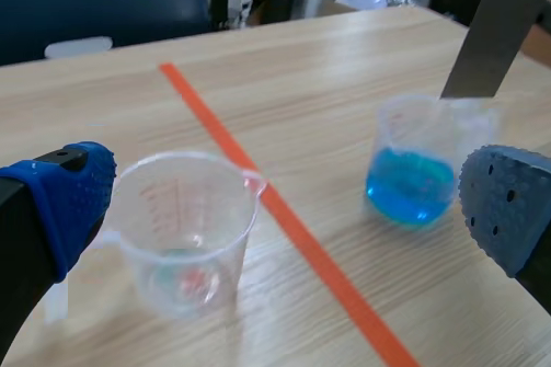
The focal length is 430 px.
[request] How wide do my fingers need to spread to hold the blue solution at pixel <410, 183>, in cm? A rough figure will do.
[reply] About 7cm
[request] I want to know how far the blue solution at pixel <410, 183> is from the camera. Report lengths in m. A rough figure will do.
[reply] About 0.36m
